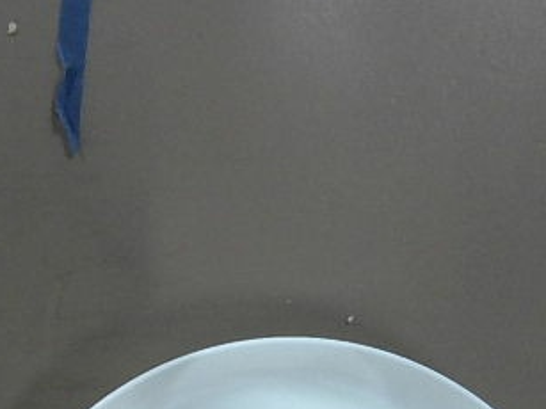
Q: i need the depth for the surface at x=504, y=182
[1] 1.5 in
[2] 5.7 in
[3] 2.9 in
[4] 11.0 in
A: 4
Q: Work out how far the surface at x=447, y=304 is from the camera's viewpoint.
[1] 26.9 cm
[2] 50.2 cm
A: 1
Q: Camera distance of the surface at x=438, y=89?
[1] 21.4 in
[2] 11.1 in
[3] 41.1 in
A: 2
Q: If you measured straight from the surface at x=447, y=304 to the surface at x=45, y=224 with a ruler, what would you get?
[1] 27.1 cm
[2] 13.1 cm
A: 2
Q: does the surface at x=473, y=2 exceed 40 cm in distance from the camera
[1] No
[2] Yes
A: 1
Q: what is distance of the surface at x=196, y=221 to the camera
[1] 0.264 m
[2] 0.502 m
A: 1
